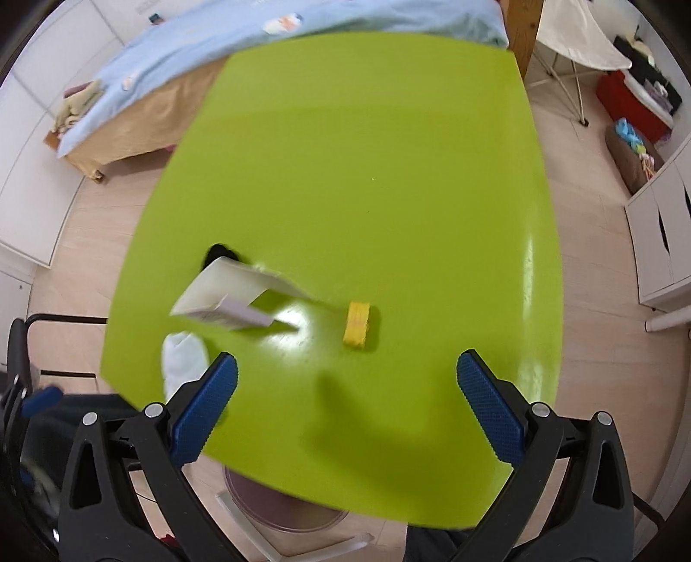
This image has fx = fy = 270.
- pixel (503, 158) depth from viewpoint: 0.19m
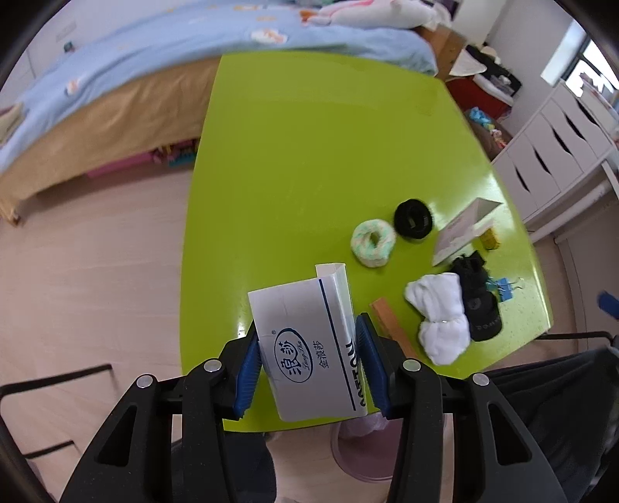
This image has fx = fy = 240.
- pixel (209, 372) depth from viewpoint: 0.07m
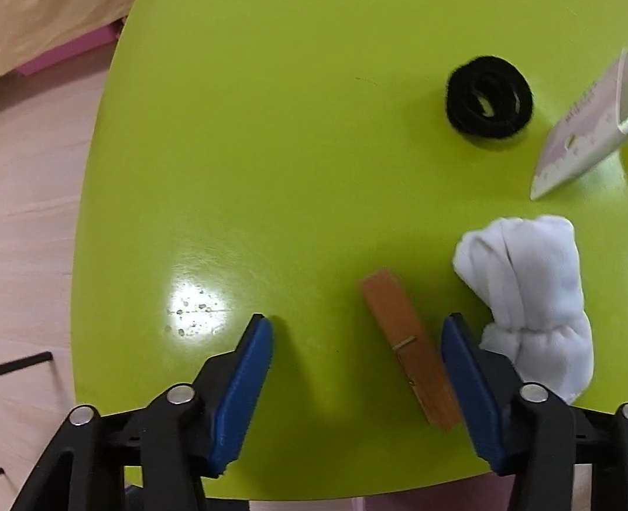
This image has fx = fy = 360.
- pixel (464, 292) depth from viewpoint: 0.13m
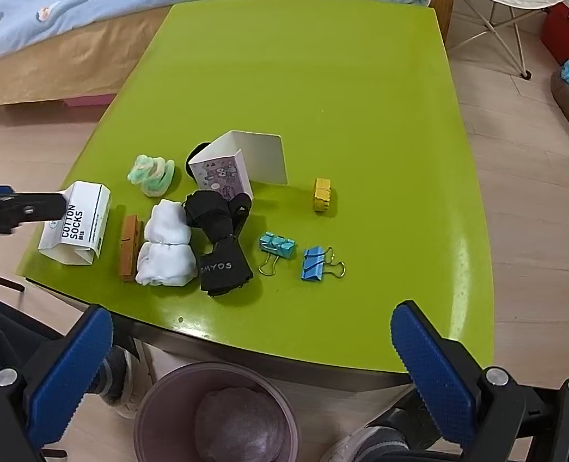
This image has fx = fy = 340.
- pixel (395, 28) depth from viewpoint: 0.44m
